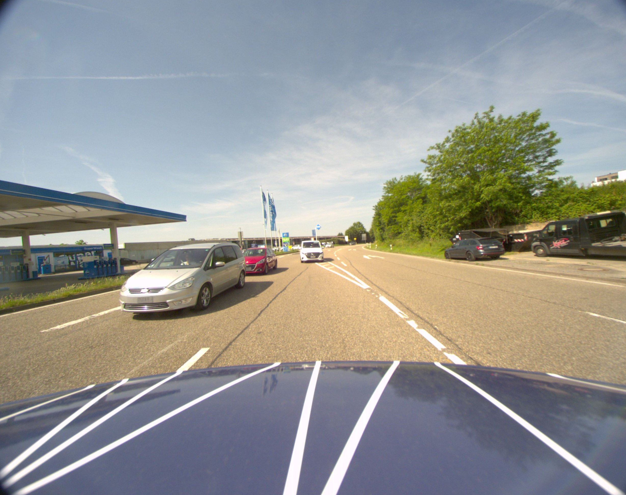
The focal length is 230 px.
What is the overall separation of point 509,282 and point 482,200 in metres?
13.4

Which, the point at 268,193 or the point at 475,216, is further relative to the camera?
the point at 268,193

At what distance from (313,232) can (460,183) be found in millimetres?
62098

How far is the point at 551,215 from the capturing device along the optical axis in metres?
18.0

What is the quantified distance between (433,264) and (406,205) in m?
25.2

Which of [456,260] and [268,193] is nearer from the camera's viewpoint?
[456,260]

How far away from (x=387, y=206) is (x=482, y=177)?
2273 centimetres

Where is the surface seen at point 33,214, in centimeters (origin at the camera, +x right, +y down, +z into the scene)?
(-1924, -228, 1644)

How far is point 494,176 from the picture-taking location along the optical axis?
836 inches

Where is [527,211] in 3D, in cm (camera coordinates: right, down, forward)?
(1829, -310, 1921)

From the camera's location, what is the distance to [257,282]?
10.7 metres

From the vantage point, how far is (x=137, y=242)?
49.6 meters

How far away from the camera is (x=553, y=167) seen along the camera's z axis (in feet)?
59.7

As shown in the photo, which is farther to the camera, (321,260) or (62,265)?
(62,265)

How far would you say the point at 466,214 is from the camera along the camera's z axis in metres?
19.7

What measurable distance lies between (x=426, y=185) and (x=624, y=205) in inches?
921

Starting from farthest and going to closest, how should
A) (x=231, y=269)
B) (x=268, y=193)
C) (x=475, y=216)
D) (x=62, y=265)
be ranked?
(x=62, y=265) > (x=268, y=193) > (x=475, y=216) > (x=231, y=269)

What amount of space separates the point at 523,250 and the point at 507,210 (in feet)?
16.7

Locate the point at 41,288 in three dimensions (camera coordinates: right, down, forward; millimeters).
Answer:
(-17806, 2667, 15707)

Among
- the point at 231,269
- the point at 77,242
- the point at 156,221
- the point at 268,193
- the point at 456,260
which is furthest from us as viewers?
the point at 77,242

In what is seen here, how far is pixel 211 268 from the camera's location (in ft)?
21.3

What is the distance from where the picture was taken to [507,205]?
19.9m

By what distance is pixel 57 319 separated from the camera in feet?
20.3
